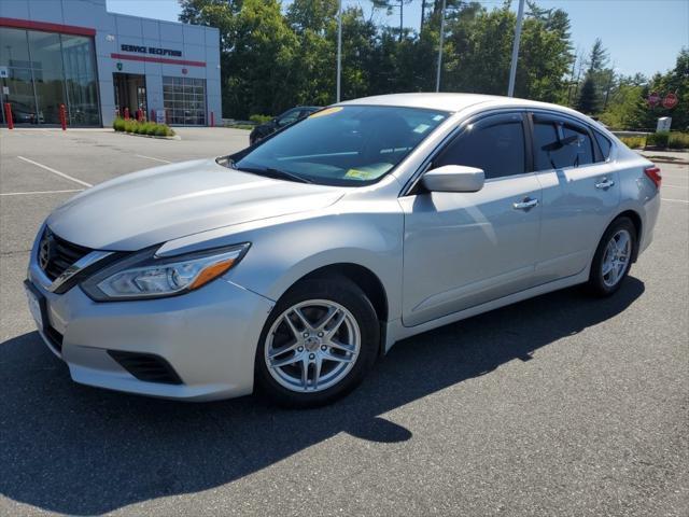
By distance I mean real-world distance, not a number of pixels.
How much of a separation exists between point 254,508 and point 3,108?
35.3 metres

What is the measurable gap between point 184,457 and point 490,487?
1348mm

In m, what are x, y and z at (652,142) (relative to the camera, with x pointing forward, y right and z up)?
(29.23, 15.97, 5.99)

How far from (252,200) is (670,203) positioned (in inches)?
397

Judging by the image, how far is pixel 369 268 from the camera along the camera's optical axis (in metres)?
2.94

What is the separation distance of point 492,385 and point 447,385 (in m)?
0.27

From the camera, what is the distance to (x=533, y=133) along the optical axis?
4.01m

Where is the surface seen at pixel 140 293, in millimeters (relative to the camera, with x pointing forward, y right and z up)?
(2443, -883, -151)

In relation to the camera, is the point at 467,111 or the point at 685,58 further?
the point at 685,58

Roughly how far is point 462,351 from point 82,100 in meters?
36.4

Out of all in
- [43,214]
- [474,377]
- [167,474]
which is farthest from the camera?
[43,214]

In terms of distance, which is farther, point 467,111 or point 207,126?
point 207,126

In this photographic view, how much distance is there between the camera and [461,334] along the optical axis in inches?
159

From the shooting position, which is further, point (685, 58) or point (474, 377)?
point (685, 58)

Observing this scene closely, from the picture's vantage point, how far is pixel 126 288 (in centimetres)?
246

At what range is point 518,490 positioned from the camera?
2.41 metres

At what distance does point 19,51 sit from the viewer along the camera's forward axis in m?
31.2

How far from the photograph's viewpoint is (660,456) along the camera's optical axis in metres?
2.69

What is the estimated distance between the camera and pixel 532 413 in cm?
302

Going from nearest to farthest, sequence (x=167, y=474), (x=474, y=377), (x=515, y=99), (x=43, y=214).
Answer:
(x=167, y=474) → (x=474, y=377) → (x=515, y=99) → (x=43, y=214)

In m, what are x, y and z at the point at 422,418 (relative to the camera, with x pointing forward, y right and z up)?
(2.93, 0.41, -0.83)

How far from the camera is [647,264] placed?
609 centimetres

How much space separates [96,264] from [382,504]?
162cm
